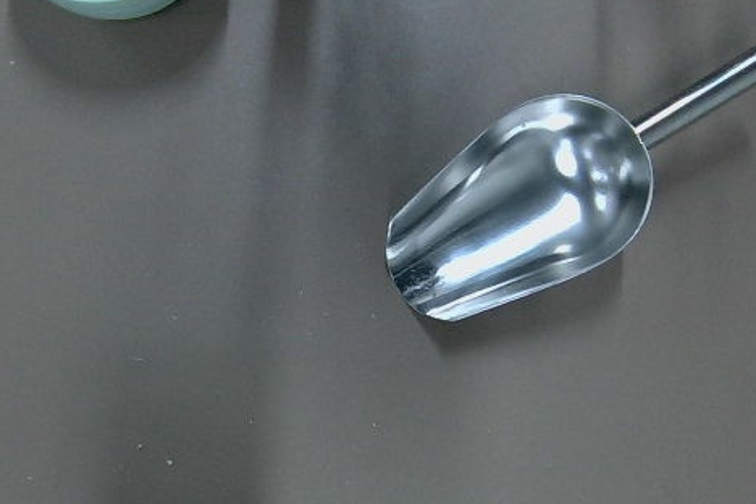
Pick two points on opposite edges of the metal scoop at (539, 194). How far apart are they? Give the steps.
Actual span ~ 20.1 cm
Edges: (389, 270), (724, 102)
Span in pixels = sqrt((724 - 389)**2 + (270 - 102)**2) = 375 px
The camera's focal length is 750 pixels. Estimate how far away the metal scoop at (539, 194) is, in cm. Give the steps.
Depth = focal length * actual span / span in pixels = 750 * 20.1 / 375 = 40.2 cm
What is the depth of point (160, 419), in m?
0.426
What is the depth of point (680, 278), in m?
0.430
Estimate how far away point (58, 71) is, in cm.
45.1
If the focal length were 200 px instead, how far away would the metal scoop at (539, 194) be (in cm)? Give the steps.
Depth = focal length * actual span / span in pixels = 200 * 20.1 / 375 = 10.7 cm
